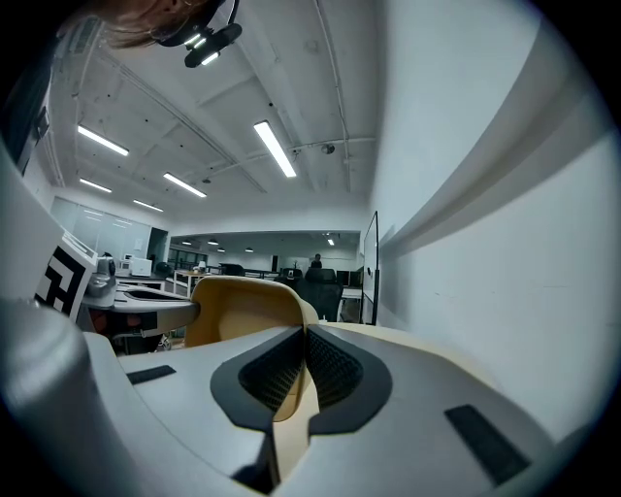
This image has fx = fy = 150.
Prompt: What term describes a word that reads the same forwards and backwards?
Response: A word that reads the same forwards and backwards is called a palindrome.

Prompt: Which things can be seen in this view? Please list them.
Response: The view shows a grey gripper with black textured pads, a tan curved object, an office chair, desks, a white wall and ceiling lights.

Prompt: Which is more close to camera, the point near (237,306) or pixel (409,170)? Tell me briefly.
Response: The point near (237,306) is closer.

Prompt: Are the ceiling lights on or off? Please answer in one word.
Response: On.

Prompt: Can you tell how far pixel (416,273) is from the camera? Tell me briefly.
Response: About 1054 mm from the camera.

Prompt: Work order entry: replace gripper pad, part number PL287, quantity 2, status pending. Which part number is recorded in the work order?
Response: The part number recorded in the work order is PL287.

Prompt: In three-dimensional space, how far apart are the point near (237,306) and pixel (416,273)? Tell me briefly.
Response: Just about 1340 mm.

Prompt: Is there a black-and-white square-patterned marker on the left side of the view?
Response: Yes, a black-and-white square-patterned marker is visible on the left side.

